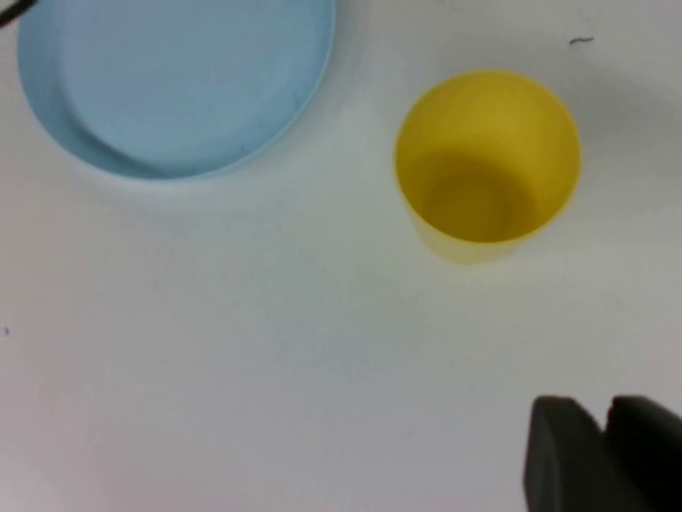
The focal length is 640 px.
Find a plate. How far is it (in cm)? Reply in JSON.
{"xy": [176, 86], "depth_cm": 40.1}
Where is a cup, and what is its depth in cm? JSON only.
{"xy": [489, 160], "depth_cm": 34.7}
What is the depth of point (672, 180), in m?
0.357
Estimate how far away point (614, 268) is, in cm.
35.2
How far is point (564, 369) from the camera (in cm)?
34.5
